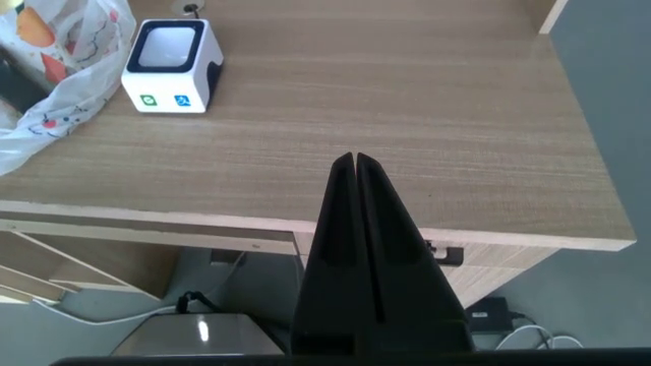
Of the spot at (234,156) and the spot at (216,269), the camera is farther from the spot at (216,269).
From the viewpoint of this photo, the spot at (517,135) is 419 mm away.
Along the camera's viewing axis, the spot at (47,122) is 398 mm out.
The spot at (491,215) has a depth from the camera of 361 mm.
The spot at (216,269) lies at a distance from the spot at (491,215) of about 917 mm.
